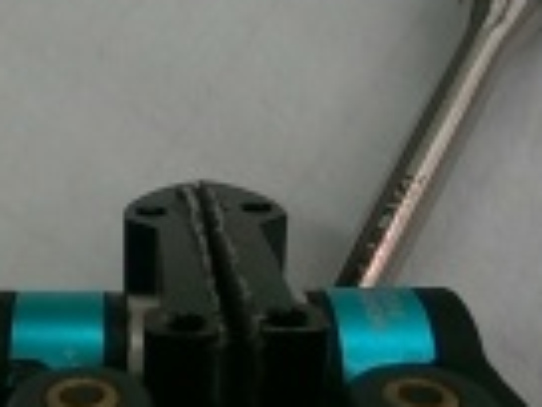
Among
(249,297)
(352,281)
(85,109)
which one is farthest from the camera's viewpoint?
(85,109)

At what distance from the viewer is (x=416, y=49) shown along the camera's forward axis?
4.96 inches

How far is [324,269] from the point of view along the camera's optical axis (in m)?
0.118

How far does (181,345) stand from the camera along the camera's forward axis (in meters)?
0.075

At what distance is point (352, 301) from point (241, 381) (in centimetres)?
1.4

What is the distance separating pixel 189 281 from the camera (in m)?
0.084

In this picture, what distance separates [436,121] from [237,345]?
0.169 feet

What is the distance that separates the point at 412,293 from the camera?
0.284 feet

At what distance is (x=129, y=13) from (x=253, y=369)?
0.258 ft

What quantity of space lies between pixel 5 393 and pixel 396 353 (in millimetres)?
36

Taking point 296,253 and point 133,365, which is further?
point 296,253

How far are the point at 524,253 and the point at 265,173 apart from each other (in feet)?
0.114

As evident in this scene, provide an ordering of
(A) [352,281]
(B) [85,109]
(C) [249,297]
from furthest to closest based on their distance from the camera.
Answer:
1. (B) [85,109]
2. (A) [352,281]
3. (C) [249,297]

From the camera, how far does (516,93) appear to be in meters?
0.121

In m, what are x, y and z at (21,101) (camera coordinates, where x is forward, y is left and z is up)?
(0.135, 0.040, 0.016)

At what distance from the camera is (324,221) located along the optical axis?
120 mm

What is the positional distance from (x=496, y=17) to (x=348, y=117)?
2.2 cm

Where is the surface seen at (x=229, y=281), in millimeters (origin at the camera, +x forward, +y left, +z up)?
(84, 4, -8)

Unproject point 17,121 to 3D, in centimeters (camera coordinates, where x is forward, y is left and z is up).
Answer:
(13.4, 4.0, 1.3)

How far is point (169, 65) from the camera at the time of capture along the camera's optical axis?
0.132 metres

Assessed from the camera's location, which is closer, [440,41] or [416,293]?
[416,293]

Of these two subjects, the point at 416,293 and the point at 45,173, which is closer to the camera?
the point at 416,293

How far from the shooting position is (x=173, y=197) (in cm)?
10.1
